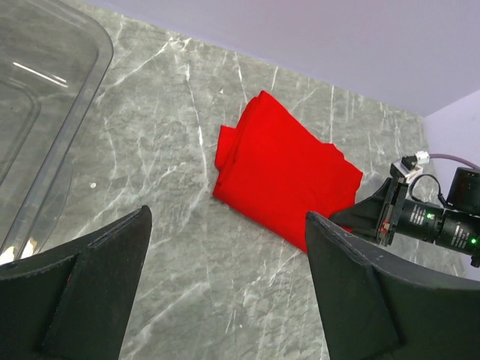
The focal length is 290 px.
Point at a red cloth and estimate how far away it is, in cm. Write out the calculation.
Position in the image: (279, 174)
Edges: (220, 128), (329, 214)
Size in the image = √((329 − 220)² + (214 − 128)²) = 139 px
Actual size ≈ 23.4 cm
Distance = focal length × actual size / size in the image = 290 × 23.4 / 139 = 48.8 cm
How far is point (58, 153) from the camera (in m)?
0.257
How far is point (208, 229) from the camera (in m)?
0.399
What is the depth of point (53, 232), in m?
0.314
